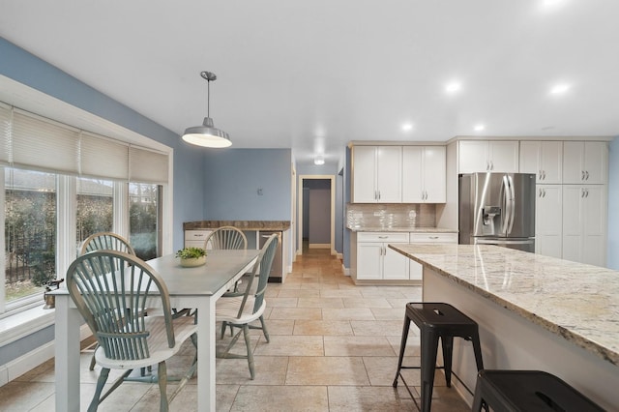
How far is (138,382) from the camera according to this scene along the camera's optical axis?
6.36 feet

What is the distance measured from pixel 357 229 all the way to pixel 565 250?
309 cm

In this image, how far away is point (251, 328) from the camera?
2.54m

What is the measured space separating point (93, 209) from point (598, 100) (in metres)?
5.25

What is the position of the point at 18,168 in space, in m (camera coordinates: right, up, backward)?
(-2.13, 0.27, -2.03)

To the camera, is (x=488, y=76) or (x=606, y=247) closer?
(x=488, y=76)

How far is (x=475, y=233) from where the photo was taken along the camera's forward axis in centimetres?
404

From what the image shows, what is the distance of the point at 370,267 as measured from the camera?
4.33m

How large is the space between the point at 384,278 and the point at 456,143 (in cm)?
235

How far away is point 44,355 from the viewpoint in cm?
221

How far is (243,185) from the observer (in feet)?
16.9

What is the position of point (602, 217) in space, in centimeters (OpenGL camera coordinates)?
(435, -17, -412)

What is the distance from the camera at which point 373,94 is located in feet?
8.84

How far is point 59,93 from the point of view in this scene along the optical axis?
2225mm

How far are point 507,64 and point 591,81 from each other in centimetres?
96

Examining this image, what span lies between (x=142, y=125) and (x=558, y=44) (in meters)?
3.97

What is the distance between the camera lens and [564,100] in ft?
9.15

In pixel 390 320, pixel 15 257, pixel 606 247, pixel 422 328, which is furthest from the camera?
pixel 606 247

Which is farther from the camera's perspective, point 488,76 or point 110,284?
point 488,76

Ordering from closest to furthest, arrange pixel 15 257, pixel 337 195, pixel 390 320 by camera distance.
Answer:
pixel 15 257, pixel 390 320, pixel 337 195

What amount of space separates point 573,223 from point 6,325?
21.4 ft

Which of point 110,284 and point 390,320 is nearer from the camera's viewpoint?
point 110,284

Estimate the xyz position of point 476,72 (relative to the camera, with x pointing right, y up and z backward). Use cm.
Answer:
(134, 108, -223)
